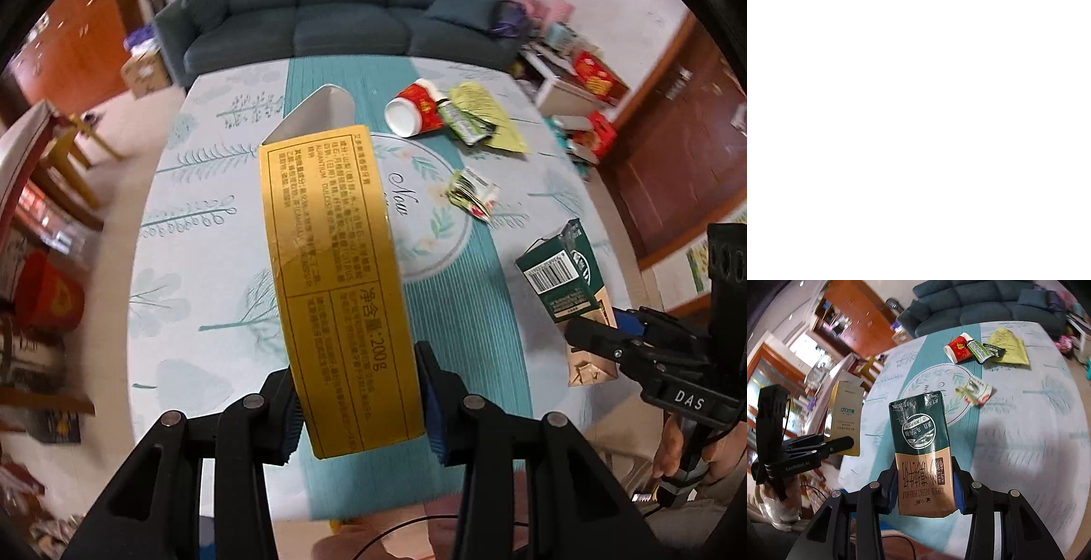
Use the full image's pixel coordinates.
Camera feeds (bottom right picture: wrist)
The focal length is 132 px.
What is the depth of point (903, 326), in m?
1.294
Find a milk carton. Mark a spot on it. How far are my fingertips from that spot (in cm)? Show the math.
Where the fingertips would meet: pixel (925, 464), depth ≈ 12.9 cm
Milk carton: pixel (922, 450), depth ≈ 10.6 cm
Ahead = object depth − fingertip depth = 10.6 − 12.9 = -2.3 cm
Right of the fingertips ≈ -0.3 cm
Down from the fingertips ≈ -1.8 cm
Straight-line distance = √(ahead² + right² + down²) = √((-2.3)² + (-0.3)² + (-1.8)²) = 2.9 cm
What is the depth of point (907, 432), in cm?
11.2
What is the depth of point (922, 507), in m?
0.091
